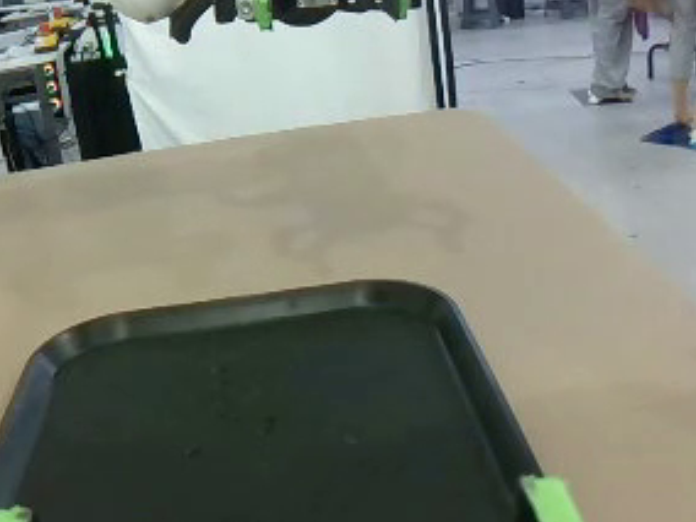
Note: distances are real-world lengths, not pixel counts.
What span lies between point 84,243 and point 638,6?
13.296 ft

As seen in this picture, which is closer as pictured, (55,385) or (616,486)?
(616,486)

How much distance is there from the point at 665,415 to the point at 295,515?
0.643 feet

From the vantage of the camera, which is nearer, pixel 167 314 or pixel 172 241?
pixel 167 314

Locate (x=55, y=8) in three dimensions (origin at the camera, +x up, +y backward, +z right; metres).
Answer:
(0.917, -2.940, -1.042)

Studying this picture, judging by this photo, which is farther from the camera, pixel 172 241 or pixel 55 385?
pixel 172 241

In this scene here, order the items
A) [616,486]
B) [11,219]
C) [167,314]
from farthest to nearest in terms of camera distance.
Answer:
[11,219] → [167,314] → [616,486]

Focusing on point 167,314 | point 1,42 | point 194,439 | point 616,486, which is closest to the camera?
point 616,486

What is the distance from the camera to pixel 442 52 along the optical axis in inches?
97.37

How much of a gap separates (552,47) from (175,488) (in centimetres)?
600.6

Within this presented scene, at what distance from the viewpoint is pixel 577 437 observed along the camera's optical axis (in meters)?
0.422

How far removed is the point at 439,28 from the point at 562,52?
12.141 feet

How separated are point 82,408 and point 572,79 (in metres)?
4.953

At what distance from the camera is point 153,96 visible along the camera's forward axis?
2.246 m

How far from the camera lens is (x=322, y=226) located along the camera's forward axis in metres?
0.704

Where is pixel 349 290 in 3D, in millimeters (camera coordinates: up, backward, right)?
(-19, -569, 1)

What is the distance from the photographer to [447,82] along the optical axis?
253.7cm

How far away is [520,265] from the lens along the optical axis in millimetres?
605

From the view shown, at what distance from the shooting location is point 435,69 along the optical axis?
246.2cm

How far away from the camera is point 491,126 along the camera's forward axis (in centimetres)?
92.0

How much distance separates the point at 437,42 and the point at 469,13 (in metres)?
3.971

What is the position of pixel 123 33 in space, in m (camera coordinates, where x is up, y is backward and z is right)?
(0.598, -2.177, -0.577)

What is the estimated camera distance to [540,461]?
1.335 feet
